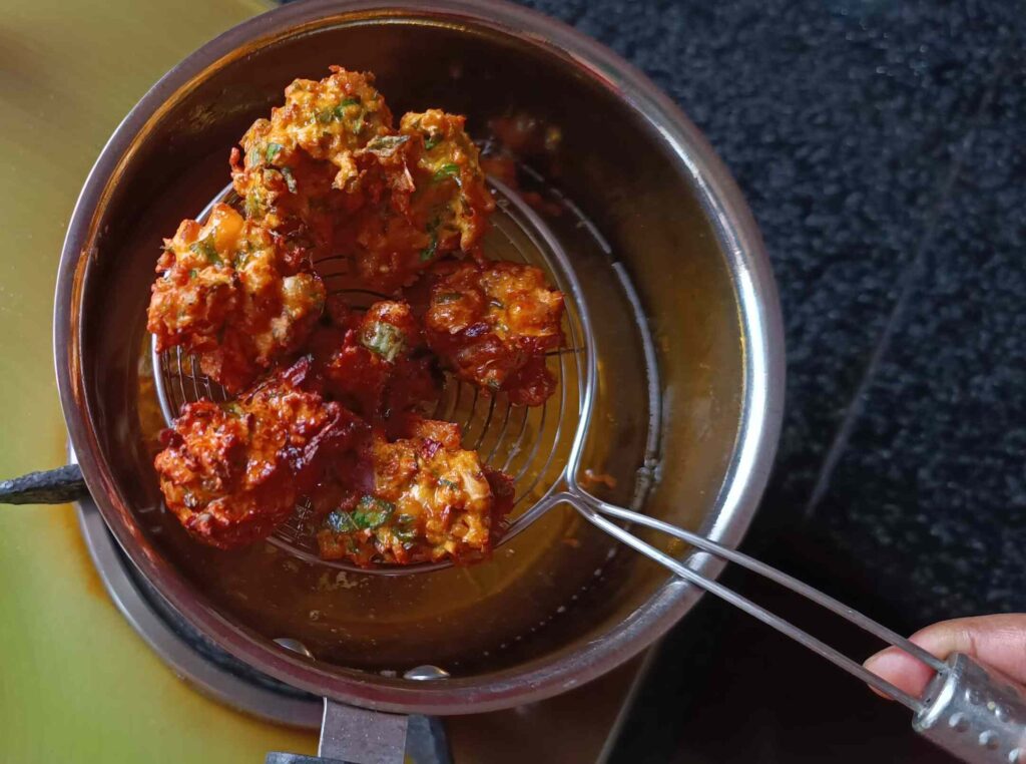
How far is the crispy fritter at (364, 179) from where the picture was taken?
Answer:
40.0 centimeters
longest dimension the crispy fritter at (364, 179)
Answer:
7.2 centimeters
